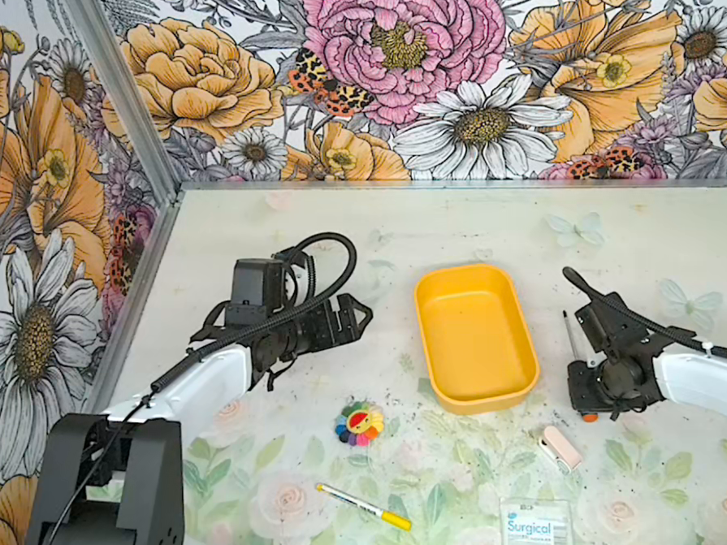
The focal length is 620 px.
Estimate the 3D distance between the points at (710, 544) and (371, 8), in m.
0.921
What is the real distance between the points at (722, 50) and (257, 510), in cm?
103.0
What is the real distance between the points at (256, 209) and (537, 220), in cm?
54.7
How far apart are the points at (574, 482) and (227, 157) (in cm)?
87.2
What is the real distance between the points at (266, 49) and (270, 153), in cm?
23.9
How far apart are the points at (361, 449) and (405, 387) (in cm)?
12.0
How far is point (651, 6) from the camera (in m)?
0.993
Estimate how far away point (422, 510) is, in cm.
84.0
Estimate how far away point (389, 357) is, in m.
0.993
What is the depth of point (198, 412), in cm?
55.4
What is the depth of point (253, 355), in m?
0.660
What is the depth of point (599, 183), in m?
1.292
